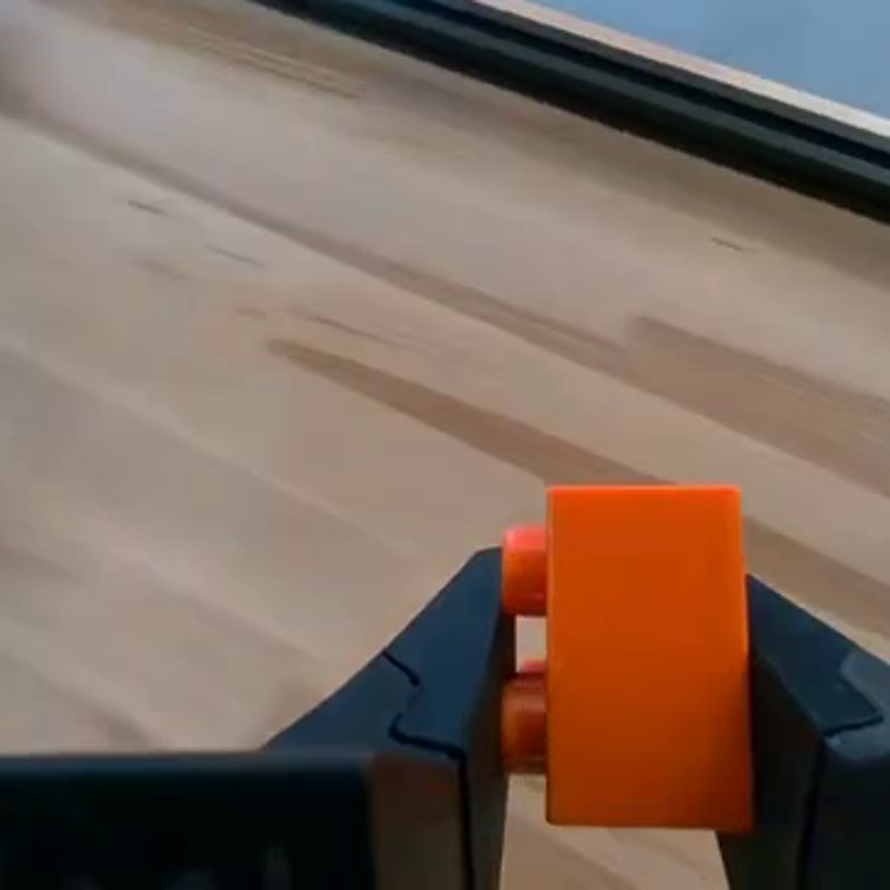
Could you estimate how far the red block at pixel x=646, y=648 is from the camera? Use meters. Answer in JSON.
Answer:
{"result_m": 0.079}
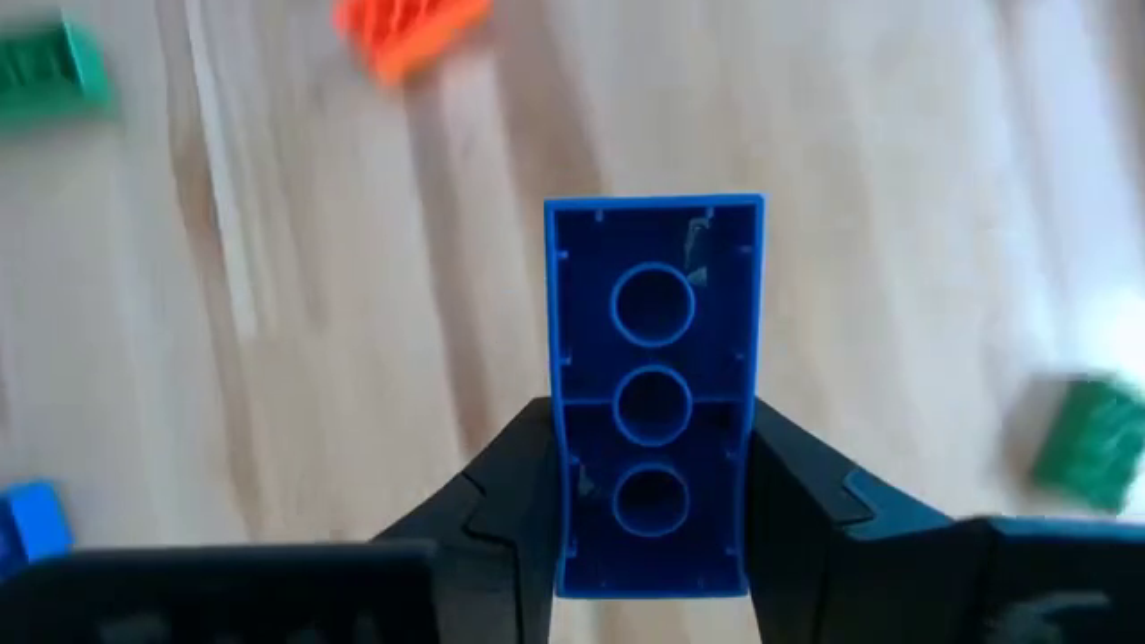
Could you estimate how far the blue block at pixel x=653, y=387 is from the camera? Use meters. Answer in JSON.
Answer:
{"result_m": 0.091}
